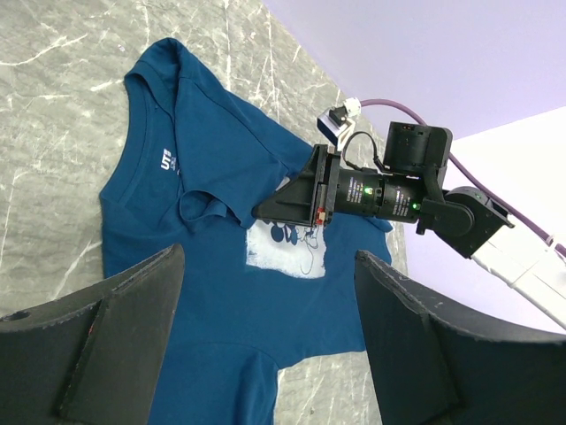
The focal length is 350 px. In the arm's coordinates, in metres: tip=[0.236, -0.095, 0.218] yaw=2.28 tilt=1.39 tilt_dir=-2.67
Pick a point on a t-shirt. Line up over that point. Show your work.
T-shirt: pixel (268, 298)
Going straight down, the gripper lands at: (67, 297)
Offset right in the image ≈ 0.235 m
Offset up in the image ≈ 0.029 m
Image right, in the arm's axes = (cos(yaw), sin(yaw)) = (cos(2.28), sin(2.28)) = (-0.651, 0.759)
Image up, in the arm's axes = (-sin(yaw), cos(yaw)) = (-0.759, -0.651)
Move = offset right × image right + offset up × image up = 0.235 × (-0.651, 0.759) + 0.029 × (-0.759, -0.651) = (-0.175, 0.159) m
New position = tip + move = (0.236, -0.095) + (-0.175, 0.159) = (0.061, 0.064) m
Length of the move = √((-0.175)² + 0.159²) = 0.236 m
Lined up already (within 0.02 m)? 0.236 ≥ 0.02, so no
